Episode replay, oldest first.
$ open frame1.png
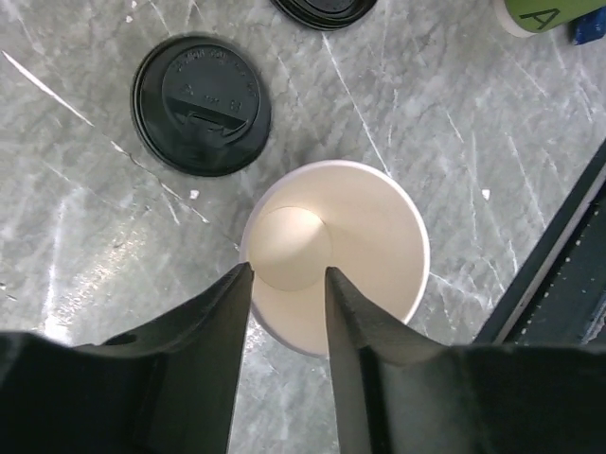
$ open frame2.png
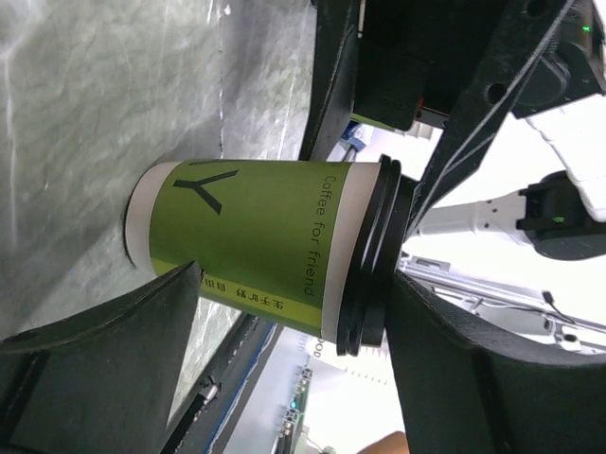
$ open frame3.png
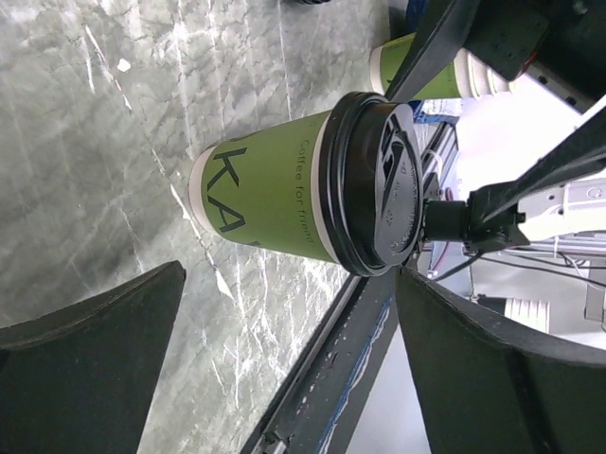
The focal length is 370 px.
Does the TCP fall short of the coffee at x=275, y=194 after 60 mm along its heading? No
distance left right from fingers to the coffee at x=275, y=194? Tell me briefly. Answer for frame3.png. 7 mm to the left or so.
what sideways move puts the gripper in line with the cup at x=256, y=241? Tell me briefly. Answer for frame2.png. Close to 12 mm to the left.
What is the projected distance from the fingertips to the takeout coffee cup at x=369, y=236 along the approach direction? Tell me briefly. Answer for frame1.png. Something like 57 mm.
